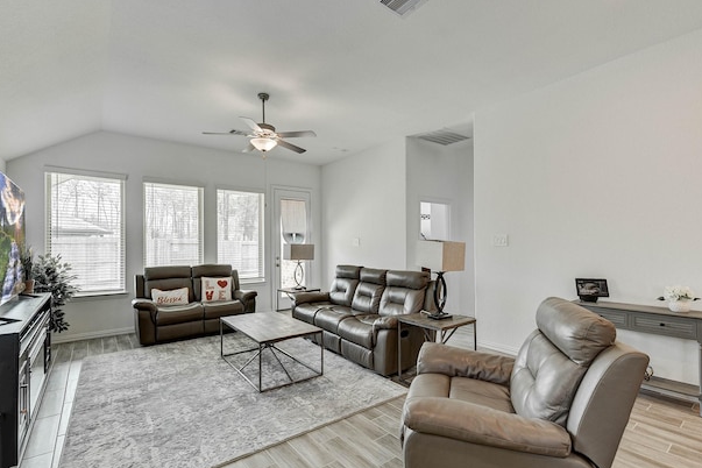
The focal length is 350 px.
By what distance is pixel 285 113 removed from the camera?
440 cm

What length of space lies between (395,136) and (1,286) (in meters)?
4.83

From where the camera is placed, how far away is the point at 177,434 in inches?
93.5

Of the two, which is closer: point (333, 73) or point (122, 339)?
point (333, 73)

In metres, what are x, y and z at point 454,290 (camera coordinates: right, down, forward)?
(1.83, 1.00, 6.16)

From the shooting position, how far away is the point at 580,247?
3517 mm

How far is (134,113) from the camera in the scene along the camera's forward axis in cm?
432

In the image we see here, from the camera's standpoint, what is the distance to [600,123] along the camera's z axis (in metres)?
3.39

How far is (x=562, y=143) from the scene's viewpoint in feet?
12.0

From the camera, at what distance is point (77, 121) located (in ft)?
13.8

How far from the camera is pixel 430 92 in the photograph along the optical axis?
12.7 feet

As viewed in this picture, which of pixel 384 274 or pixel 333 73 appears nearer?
pixel 333 73

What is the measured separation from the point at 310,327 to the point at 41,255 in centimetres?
382

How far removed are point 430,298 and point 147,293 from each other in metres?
3.87

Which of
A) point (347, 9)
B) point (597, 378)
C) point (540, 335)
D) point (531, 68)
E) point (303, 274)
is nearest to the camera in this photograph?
point (597, 378)

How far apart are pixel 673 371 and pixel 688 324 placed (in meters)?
0.60

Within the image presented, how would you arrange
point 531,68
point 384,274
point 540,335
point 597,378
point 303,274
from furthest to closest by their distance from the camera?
point 303,274, point 384,274, point 531,68, point 540,335, point 597,378

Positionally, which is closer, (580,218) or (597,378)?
(597,378)

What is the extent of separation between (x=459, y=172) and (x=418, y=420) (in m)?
5.34

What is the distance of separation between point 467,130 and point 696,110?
2.60m

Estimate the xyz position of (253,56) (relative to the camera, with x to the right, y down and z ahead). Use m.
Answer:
(-0.86, -1.56, 3.05)

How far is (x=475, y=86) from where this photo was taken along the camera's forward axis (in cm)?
375

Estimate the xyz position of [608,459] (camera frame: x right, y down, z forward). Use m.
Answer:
(0.99, 0.87, 1.35)
